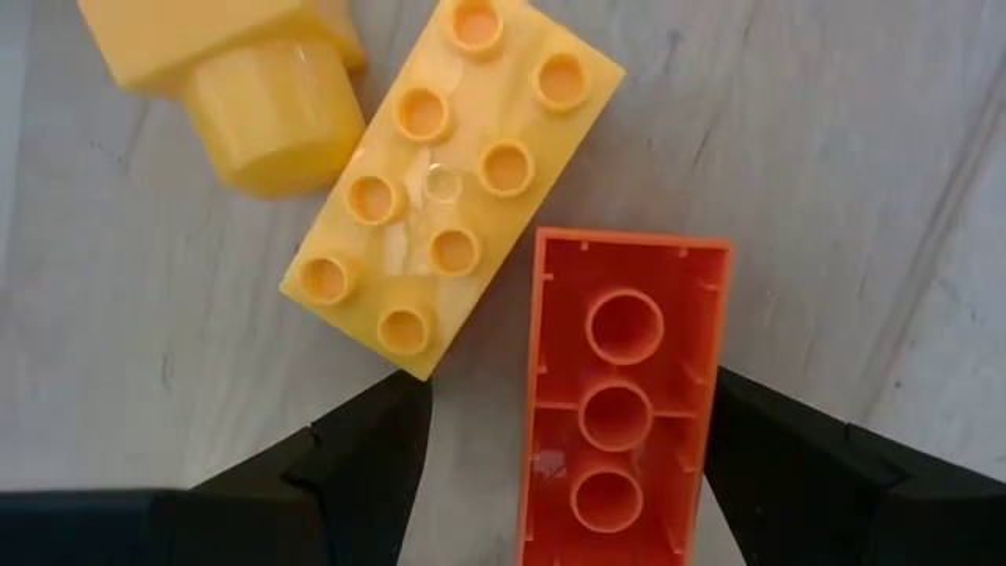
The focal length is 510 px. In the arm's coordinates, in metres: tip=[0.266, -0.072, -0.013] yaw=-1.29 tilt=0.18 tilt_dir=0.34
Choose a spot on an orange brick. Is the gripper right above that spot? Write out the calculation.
Orange brick: pixel (621, 395)
Where the gripper would land: (554, 377)
Offset right in the image ≈ 0.010 m
Offset up in the image ≈ 0.005 m (as if seen from straight overhead; perspective puts the point's pixel below the landing spot)
Image right, in the arm's axes = (cos(yaw), sin(yaw)) = (cos(-1.29), sin(-1.29)) = (0.277, -0.961)
Image up, in the arm's axes = (-sin(yaw), cos(yaw)) = (0.961, 0.277)
Move = offset right * image right + offset up * image up = 0.010 * (0.277, -0.961) + 0.005 * (0.961, 0.277) = (0.008, -0.008) m
Target = tip + move = (0.266, -0.072) + (0.008, -0.008) = (0.274, -0.080) m
Length of the move = sqrt(0.008^2 + (-0.008)^2) = 0.011 m
Lined up (within 0.02 m)? 0.011 < 0.02, so yes
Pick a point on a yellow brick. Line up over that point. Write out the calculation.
Yellow brick: pixel (448, 175)
Where the gripper would land: (554, 377)
Offset right in the image ≈ -0.019 m
Offset up in the image ≈ 0.041 m
Image right, in the arm's axes = (cos(yaw), sin(yaw)) = (cos(-1.29), sin(-1.29)) = (0.277, -0.961)
Image up, in the arm's axes = (-sin(yaw), cos(yaw)) = (0.961, 0.277)
Move = offset right * image right + offset up * image up = -0.019 * (0.277, -0.961) + 0.041 * (0.961, 0.277) = (0.034, 0.030) m
Target = tip + move = (0.266, -0.072) + (0.034, 0.030) = (0.300, -0.042) m
Length of the move = sqrt(0.034^2 + 0.030^2) = 0.045 m
Lined up to begin with (within 0.02 m)? 0.045 >= 0.02, so no
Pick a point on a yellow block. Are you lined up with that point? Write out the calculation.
Yellow block: pixel (253, 79)
Where the gripper would land: (554, 377)
Offset right in the image ≈ -0.046 m
Offset up in the image ≈ 0.055 m
Image right, in the arm's axes = (cos(yaw), sin(yaw)) = (cos(-1.29), sin(-1.29)) = (0.277, -0.961)
Image up, in the arm's axes = (-sin(yaw), cos(yaw)) = (0.961, 0.277)
Move = offset right * image right + offset up * image up = -0.046 * (0.277, -0.961) + 0.055 * (0.961, 0.277) = (0.040, 0.059) m
Target = tip + move = (0.266, -0.072) + (0.040, 0.059) = (0.306, -0.013) m
Length of the move = sqrt(0.040^2 + 0.059^2) = 0.071 m
Lined up (within 0.02 m)? 0.071 >= 0.02, so no
